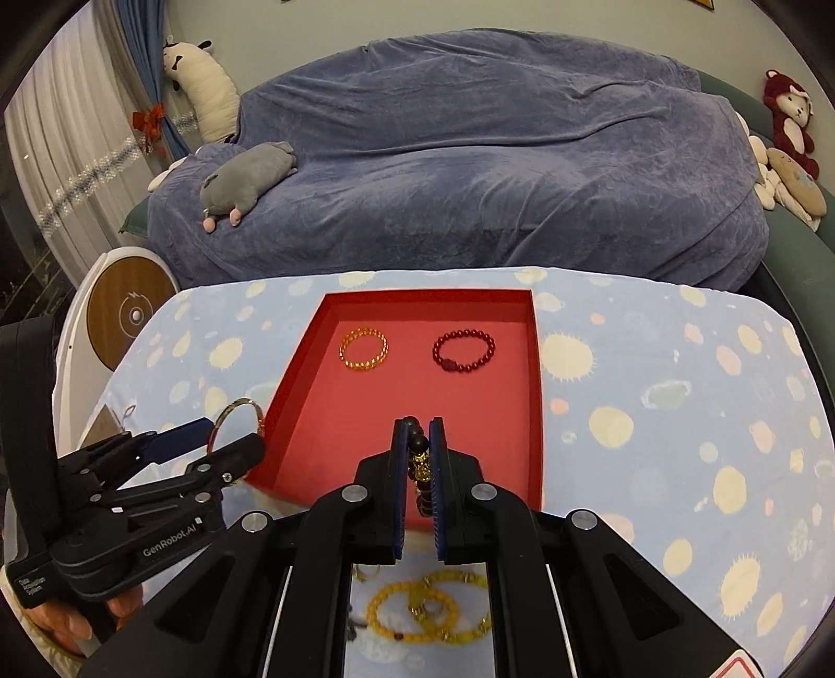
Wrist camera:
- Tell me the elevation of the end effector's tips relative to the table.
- I'd estimate 15.2 cm.
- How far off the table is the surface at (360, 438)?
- It's 0.0 cm up.
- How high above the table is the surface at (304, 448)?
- It's 0.0 cm up.
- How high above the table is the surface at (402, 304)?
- Its height is 2.7 cm.
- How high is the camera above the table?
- The camera is at 27.2 cm.
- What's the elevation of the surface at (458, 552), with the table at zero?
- It's 19.8 cm up.
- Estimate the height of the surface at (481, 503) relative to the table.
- Its height is 19.6 cm.
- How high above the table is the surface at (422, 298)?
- Its height is 3.6 cm.
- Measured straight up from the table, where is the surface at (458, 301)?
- It's 3.2 cm up.
